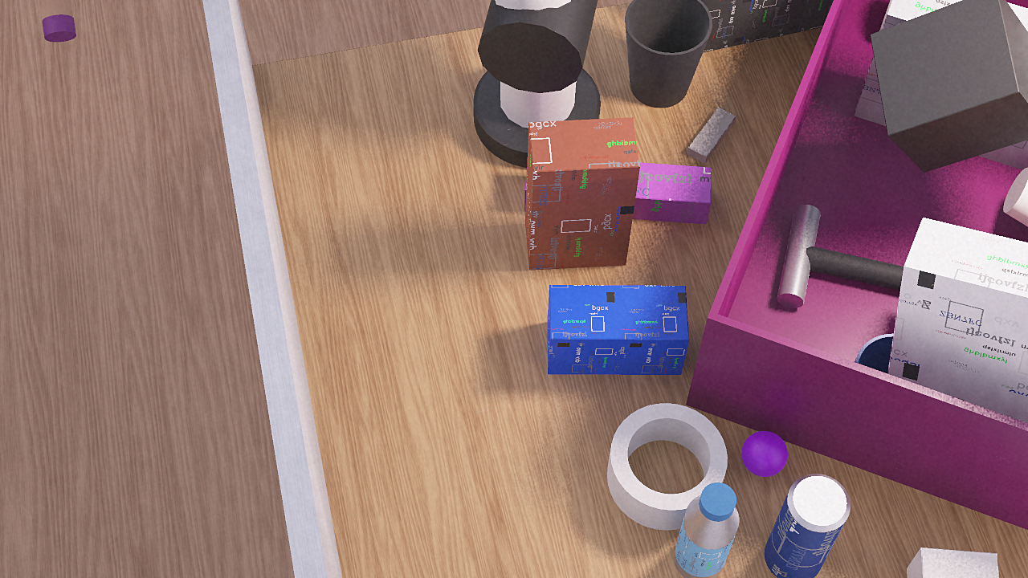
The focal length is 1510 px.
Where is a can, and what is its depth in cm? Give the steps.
Pixel: (807, 527)
Endpoints: (778, 514), (834, 542)
Apparent size = sqrt((834 - 778)^2 + (542 - 514)^2) = 63 px
Real size: about 5.1 cm
Depth = focal length * real size / apparent size = 1510 * 5.1 / 63 = 122.2 cm
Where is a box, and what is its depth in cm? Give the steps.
Pixel: (581, 192)
Endpoints: (526, 196), (636, 191)
Apparent size = sqrt((636 - 526)^2 + (196 - 191)^2) = 110 px
Real size: about 10.4 cm
Depth = focal length * real size / apparent size = 1510 * 10.4 / 110 = 142.8 cm
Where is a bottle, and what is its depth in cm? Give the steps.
Pixel: (707, 532)
Endpoints: (682, 523), (733, 539)
Apparent size = sqrt((733 - 682)^2 + (539 - 523)^2) = 53 px
Real size: about 4.5 cm
Depth = focal length * real size / apparent size = 1510 * 4.5 / 53 = 128.2 cm
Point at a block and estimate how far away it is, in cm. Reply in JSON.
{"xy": [711, 135], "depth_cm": 160.8}
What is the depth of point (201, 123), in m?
2.608
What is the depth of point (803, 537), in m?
1.272
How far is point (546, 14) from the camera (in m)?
1.423
